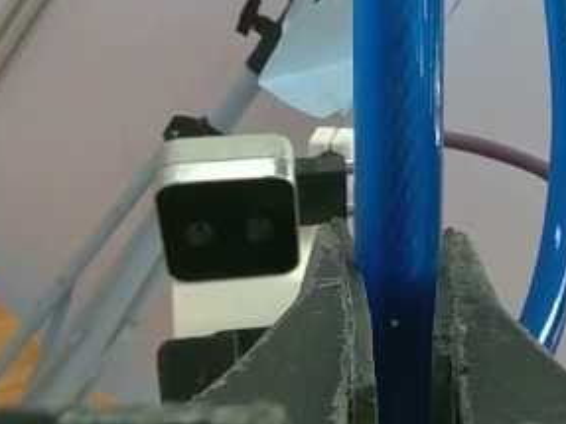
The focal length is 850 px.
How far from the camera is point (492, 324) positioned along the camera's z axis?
9.9 centimetres

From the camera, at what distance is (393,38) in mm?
108

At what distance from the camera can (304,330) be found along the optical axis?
0.325ft

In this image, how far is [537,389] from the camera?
0.08m

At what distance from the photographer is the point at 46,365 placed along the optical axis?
28.01 inches

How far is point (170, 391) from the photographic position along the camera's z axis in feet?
0.80

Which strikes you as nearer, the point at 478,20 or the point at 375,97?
the point at 375,97

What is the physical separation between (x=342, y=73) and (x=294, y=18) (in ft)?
0.21

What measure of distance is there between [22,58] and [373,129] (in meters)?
0.92

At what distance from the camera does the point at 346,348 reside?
0.10m

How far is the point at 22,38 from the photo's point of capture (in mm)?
972

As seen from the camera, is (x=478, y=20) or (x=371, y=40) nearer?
(x=371, y=40)

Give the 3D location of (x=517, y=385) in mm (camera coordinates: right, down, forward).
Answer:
(23, 17, 82)

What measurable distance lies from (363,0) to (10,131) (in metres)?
0.93

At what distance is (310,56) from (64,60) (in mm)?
537

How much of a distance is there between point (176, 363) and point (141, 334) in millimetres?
705

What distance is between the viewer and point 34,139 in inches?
38.28

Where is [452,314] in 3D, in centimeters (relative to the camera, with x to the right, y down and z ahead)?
(2.1, 1.2, 10.3)

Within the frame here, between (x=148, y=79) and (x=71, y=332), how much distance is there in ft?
1.06

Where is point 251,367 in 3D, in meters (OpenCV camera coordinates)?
(-0.003, 0.016, 0.090)
